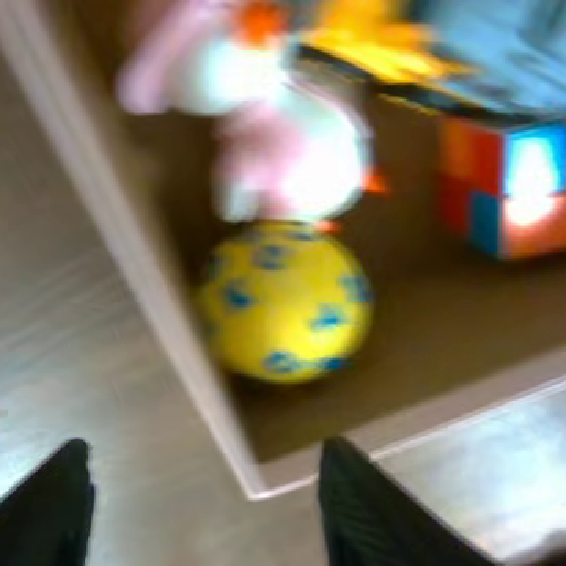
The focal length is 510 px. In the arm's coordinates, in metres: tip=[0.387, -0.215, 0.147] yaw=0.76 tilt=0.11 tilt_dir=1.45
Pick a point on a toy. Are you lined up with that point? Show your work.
Toy: pixel (540, 178)
Where the gripper would land: (191, 310)
Error right in the picture: about 0.133 m
Error up in the picture: about 0.034 m
Picture right, in the arm's axes = (cos(yaw), sin(yaw)) = (cos(0.76), sin(0.76)) = (0.725, 0.689)
Picture up, in the arm's axes = (-sin(yaw), cos(yaw)) = (-0.689, 0.725)
Move = error right * picture right + error up * picture up = 0.133 * (0.725, 0.689) + 0.034 * (-0.689, 0.725) = (0.073, 0.116) m
Goal = tip + move = (0.387, -0.215) + (0.073, 0.116) = (0.460, -0.099) m
Distance to move = sqrt(0.073^2 + 0.116^2) = 0.137 m
Lined up (within 0.02 m)? 0.137 >= 0.02, so no
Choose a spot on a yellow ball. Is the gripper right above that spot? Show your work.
Yellow ball: pixel (283, 299)
Where the gripper would land: (191, 310)
Error right in the picture: about 0.034 m
Error up in the picture: about -0.006 m, after correcting for the viewing angle (in raw pixels, the point is above the landing spot)
Picture right, in the arm's axes = (cos(yaw), sin(yaw)) = (cos(0.76), sin(0.76)) = (0.725, 0.689)
Picture up, in the arm's axes = (-sin(yaw), cos(yaw)) = (-0.689, 0.725)
Move = error right * picture right + error up * picture up = 0.034 * (0.725, 0.689) + (-0.006) * (-0.689, 0.725) = (0.029, 0.019) m
Goal = tip + move = (0.387, -0.215) + (0.029, 0.019) = (0.416, -0.196) m
Distance to move = sqrt(0.029^2 + 0.019^2) = 0.035 m
Lined up (within 0.02 m)? 0.035 >= 0.02, so no
